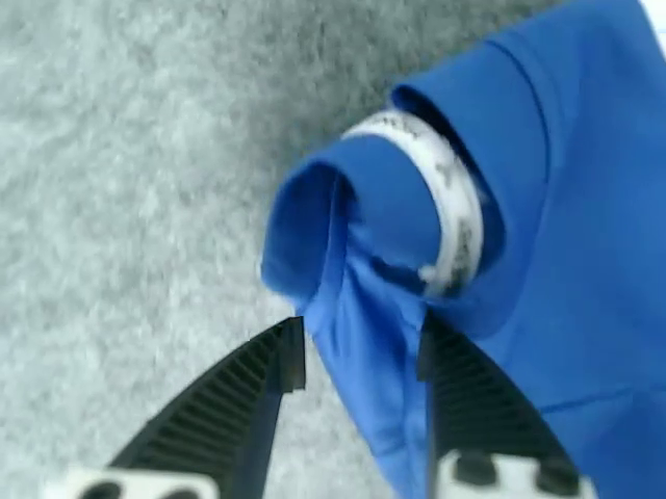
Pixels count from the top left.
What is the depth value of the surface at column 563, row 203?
127 mm
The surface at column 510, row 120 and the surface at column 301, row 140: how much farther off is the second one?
21 mm
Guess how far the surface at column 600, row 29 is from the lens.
117 mm
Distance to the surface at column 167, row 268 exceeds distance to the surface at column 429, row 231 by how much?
34 mm
